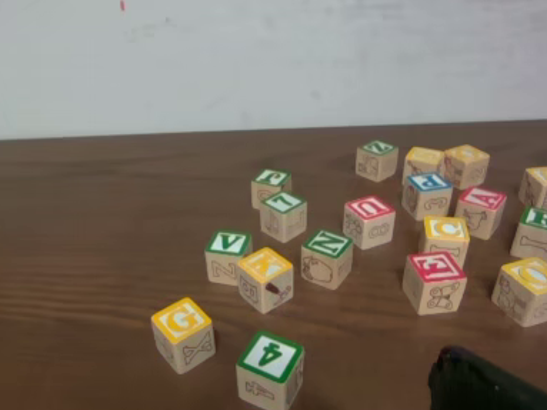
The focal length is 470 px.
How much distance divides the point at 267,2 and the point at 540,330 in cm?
42.0

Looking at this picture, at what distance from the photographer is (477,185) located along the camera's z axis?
1.583ft

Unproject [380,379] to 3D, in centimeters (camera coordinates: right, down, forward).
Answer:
(6.3, 10.6, 29.2)

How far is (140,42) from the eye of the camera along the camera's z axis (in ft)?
1.840

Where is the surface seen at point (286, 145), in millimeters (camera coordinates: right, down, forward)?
(13, -73, 577)

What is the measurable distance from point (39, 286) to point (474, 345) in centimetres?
32.5

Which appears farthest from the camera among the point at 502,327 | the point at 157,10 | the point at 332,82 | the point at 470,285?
the point at 332,82

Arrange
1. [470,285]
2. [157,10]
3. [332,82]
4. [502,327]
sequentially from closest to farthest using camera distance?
[502,327] → [470,285] → [157,10] → [332,82]

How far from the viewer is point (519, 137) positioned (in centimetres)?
57.3

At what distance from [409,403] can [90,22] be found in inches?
20.78

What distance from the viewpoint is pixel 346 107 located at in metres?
0.606

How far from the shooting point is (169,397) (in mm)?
276

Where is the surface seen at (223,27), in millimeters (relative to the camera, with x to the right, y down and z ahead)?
(-61, -212, 553)

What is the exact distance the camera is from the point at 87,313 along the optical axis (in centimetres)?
33.5

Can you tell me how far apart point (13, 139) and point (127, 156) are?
20.8 centimetres

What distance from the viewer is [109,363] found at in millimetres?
297

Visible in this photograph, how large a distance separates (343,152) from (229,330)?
0.976 feet

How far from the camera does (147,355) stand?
303 mm

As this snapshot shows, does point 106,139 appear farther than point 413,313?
Yes

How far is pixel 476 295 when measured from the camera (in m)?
0.354

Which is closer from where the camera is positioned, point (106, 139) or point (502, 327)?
point (502, 327)

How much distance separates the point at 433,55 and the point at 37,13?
1.577 ft
